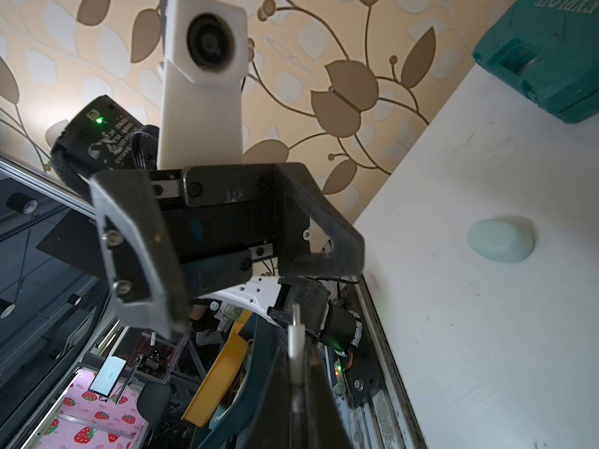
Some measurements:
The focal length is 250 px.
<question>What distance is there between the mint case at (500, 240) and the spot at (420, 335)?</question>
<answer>14.0 cm</answer>
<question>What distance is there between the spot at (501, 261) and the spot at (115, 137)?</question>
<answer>38.5 cm</answer>
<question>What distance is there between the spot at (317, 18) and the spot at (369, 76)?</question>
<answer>15.3 cm</answer>
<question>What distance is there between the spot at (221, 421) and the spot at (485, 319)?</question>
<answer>60.6 cm</answer>
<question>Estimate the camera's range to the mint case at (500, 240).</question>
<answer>28.2 cm</answer>
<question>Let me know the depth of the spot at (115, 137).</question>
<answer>18.6 cm</answer>
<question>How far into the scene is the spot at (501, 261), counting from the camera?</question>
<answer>28.1 cm</answer>
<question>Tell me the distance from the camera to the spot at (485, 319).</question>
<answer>26.9 cm</answer>
